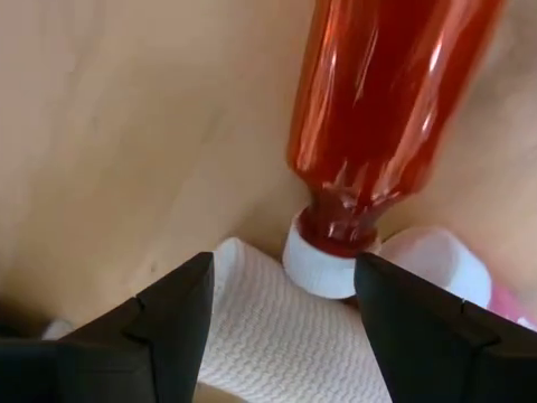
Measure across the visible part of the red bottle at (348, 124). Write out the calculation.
True size: about 4.3 cm
Edges: (294, 105), (432, 156)
Size in the image = sqrt((432 - 294)^2 + (156 - 105)^2) = 147 px
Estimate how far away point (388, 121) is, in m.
0.093
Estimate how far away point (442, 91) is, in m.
0.094
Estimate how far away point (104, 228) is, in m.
0.141
